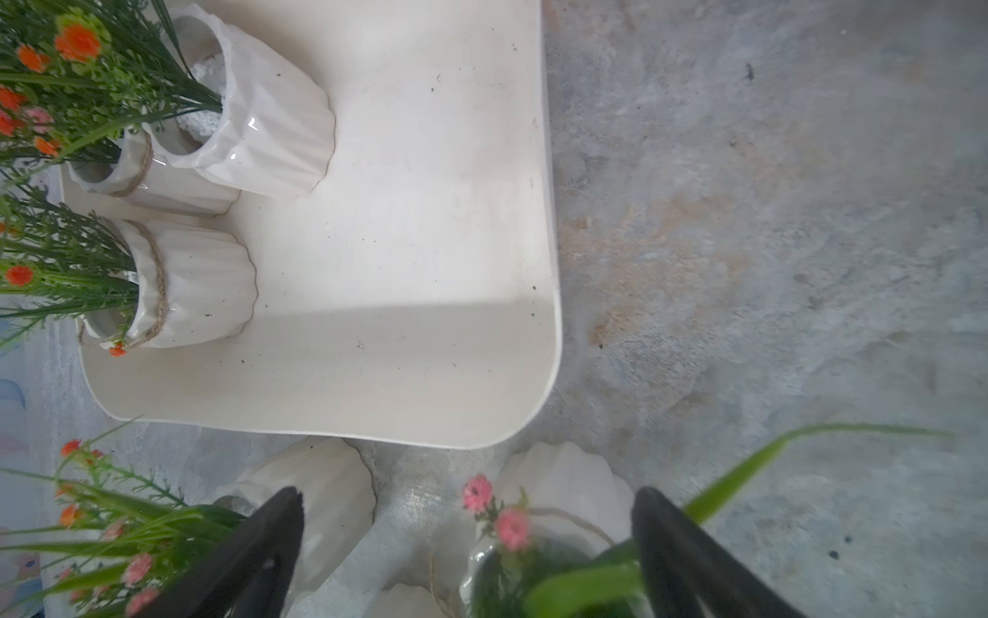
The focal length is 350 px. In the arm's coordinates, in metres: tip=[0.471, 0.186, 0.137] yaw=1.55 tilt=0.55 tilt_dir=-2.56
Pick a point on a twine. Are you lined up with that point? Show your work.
Twine: pixel (162, 292)
Where the gripper would land: (517, 437)
Offset right in the image ≈ -0.241 m
Offset up in the image ≈ 0.059 m
Image right, in the arm's axes = (cos(yaw), sin(yaw)) = (cos(1.55), sin(1.55)) = (0.021, 1.000)
Image up, in the arm's axes = (-sin(yaw), cos(yaw)) = (-1.000, 0.021)
Move = offset right × image right + offset up × image up = -0.241 × (0.021, 1.000) + 0.059 × (-1.000, 0.021) = (-0.064, -0.240) m
Target = tip + move = (0.471, 0.186) + (-0.064, -0.240) = (0.407, -0.054) m
Distance to move = √((-0.064)² + (-0.240)²) = 0.248 m
Lined up (within 0.02 m)? 0.248 ≥ 0.02, so no
